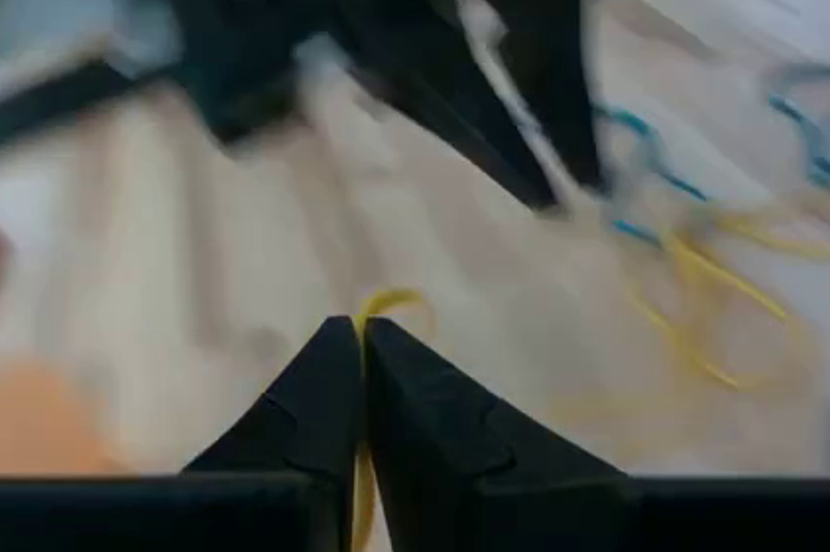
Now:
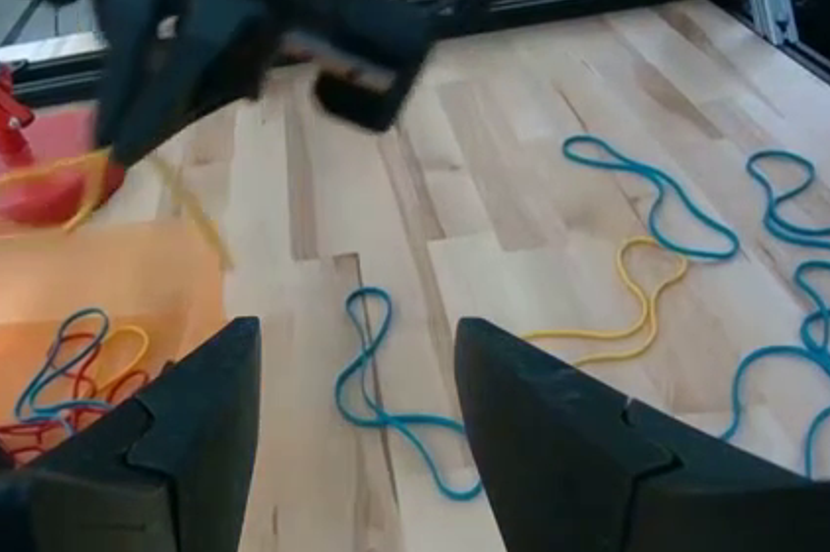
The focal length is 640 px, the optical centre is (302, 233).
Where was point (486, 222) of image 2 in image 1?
[435, 248]
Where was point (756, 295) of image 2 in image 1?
[827, 293]
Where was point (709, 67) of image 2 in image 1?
out of view
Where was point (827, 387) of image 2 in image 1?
out of view
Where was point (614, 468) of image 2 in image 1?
on the gripper
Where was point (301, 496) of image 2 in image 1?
out of view
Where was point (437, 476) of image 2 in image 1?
out of view
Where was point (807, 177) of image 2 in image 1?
out of view
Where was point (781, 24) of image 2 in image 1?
out of view
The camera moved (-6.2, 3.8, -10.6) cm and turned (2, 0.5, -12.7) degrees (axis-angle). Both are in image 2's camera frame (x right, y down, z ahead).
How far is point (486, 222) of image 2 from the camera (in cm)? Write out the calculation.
In image 1: (435, 248)
Lens distortion: small
With the camera's turn undone = (435, 248) rotated by (-2, -0.5, 12.7) degrees = (420, 298)
Parallax in y = 298 - 222 = 76 px
Pixels from centre = 298 - 233 = 65 px
Depth = (focal length · move down - pixels from centre · move ahead) / parallax = (640 · 3.8 - 65 · (-10.6)) / 76 = (2432 - (-689)) / 76 = 3121 / 76 = 41.1 cm
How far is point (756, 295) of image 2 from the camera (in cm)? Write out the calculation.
In image 1: (827, 293)
Lens distortion: small
With the camera's turn undone = (827, 293) rotated by (-2, -0.5, 12.7) degrees = (793, 429)
Parallax in y = 429 - 295 = 134 px
Pixels from centre = 429 - 233 = 196 px
Depth = (focal length · move down - pixels from centre · move ahead) / parallax = (640 · 3.8 - 196 · (-10.6)) / 134 = (2432 - (-2077.6)) / 134 = 4509.6 / 134 = 33.7 cm
